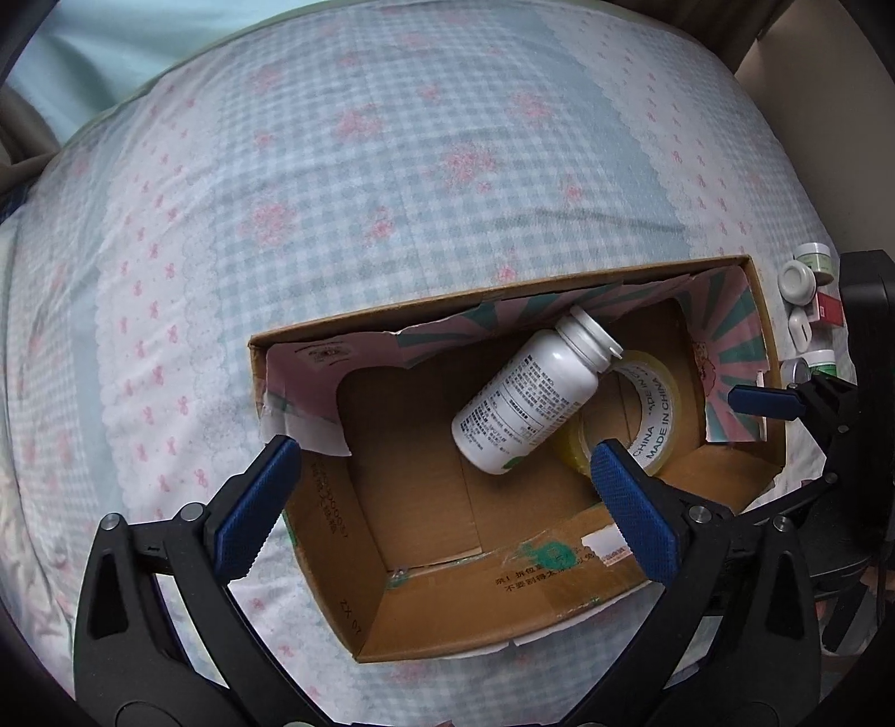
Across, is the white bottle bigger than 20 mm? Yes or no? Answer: yes
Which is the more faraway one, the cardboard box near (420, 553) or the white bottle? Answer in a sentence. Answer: Of the pair the cardboard box near (420, 553) and the white bottle, the one farther out is the cardboard box.
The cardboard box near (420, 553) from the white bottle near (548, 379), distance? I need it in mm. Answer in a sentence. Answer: Measured in 3D, the distance from the cardboard box near (420, 553) to the white bottle near (548, 379) is 156 mm.
